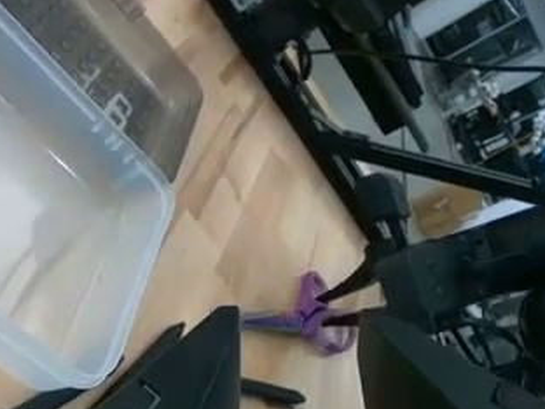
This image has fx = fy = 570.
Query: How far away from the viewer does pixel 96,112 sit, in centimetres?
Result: The camera is 30cm from pixel 96,112.
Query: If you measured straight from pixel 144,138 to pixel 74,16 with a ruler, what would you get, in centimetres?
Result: roughly 9cm
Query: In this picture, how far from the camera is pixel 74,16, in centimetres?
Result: Looks like 36cm.
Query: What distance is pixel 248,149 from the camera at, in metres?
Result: Estimated at 0.51m.
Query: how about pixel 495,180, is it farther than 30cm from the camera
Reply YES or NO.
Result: YES
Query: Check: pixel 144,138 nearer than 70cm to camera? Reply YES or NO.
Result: YES
